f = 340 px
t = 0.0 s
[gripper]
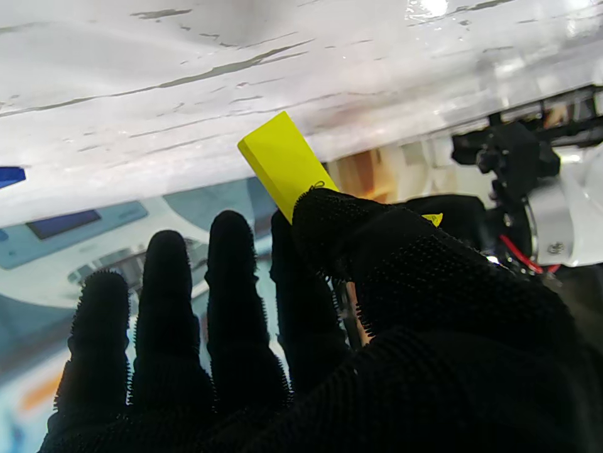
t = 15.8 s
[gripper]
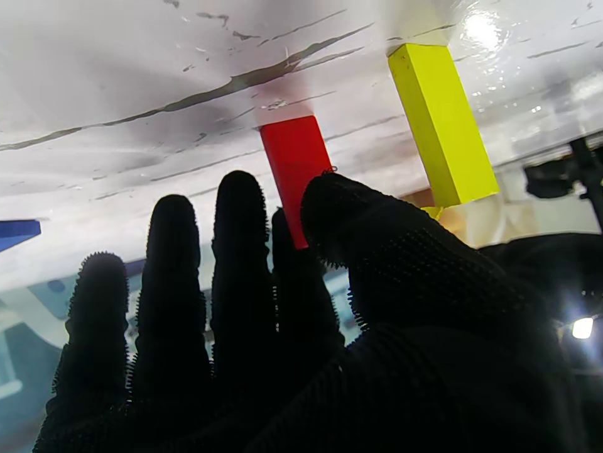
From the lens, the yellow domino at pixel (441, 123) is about four inches away.
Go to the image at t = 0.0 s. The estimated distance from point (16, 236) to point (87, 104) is twenty-five inches.
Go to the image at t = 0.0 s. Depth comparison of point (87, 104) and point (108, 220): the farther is point (108, 220).
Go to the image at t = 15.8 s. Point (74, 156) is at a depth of four inches.
